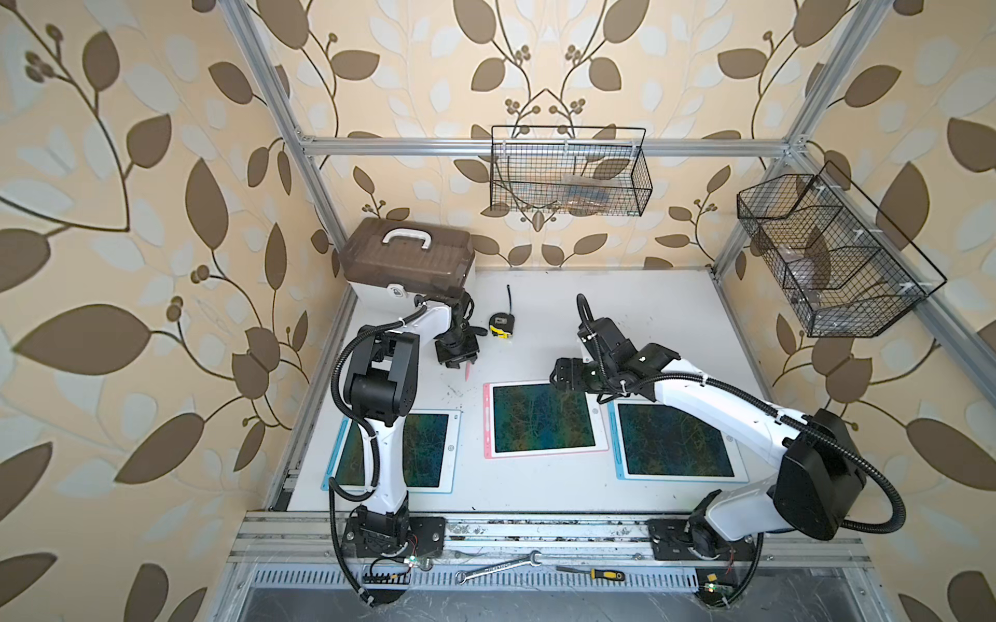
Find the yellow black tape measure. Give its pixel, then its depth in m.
(501, 325), 1.071 m
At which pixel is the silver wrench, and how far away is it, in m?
(530, 559), 0.731 m
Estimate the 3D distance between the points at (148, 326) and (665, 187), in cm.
112.3
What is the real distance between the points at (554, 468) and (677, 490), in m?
0.269
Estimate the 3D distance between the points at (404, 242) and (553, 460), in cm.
65.3
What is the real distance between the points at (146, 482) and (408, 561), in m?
0.442
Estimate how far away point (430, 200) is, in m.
1.066
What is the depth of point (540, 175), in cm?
97.6
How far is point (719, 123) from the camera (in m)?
0.904
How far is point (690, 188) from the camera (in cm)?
104.1
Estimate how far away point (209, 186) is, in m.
0.698
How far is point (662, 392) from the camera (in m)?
0.564
